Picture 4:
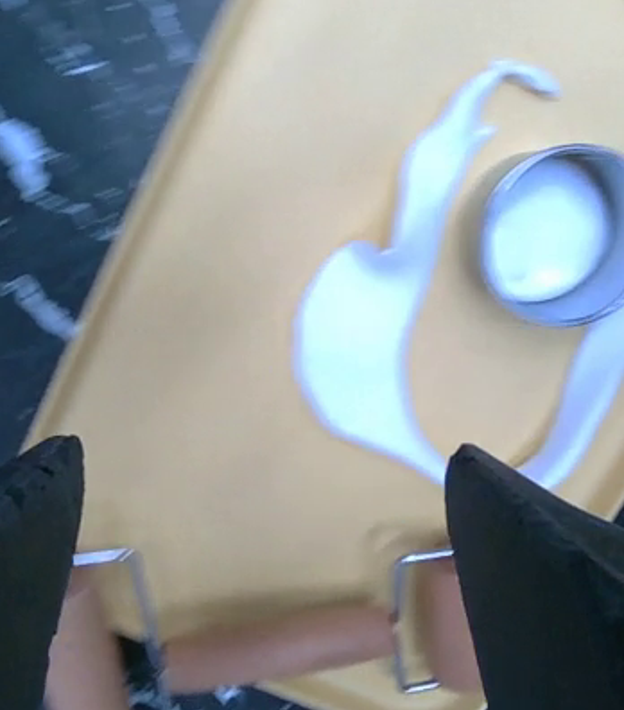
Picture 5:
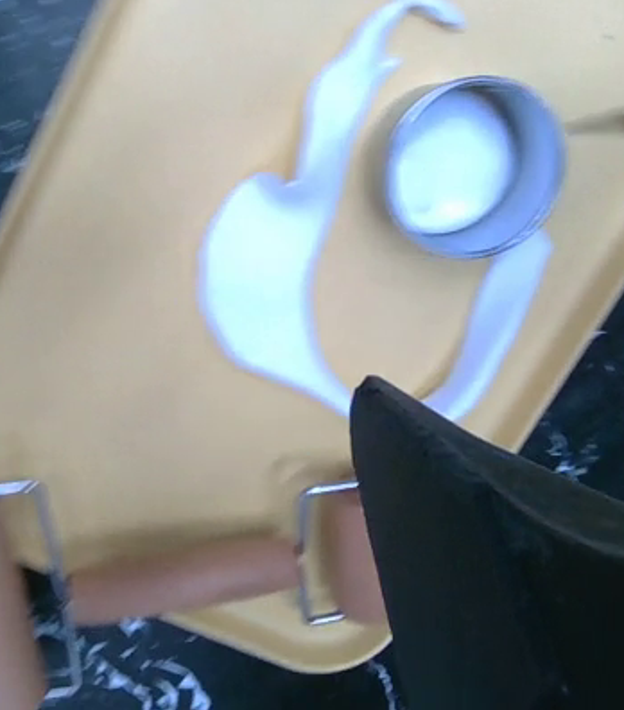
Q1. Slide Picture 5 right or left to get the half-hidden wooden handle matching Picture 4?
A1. right

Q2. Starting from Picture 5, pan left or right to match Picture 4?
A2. left

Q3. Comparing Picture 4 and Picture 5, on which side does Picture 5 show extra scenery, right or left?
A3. right

